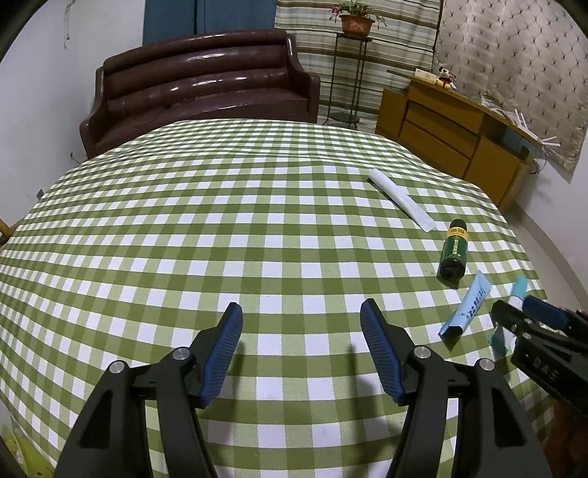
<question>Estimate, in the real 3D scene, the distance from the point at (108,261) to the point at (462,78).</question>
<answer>roughly 234.7 cm</answer>
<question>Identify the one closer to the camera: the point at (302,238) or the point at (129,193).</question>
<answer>the point at (302,238)</answer>
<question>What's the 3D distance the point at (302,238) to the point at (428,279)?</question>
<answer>roughly 10.9 cm</answer>
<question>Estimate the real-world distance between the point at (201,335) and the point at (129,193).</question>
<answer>roughly 24.1 cm</answer>
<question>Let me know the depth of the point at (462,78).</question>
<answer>roughly 124.8 cm</answer>
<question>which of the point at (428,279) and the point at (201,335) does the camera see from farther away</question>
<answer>the point at (428,279)</answer>
